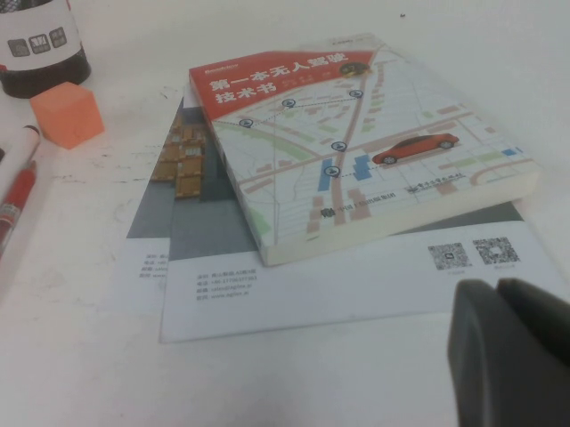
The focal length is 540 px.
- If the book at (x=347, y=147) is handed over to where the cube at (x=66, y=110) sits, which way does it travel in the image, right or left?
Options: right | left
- left
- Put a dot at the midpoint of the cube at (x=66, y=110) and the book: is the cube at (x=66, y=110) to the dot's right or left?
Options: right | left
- left
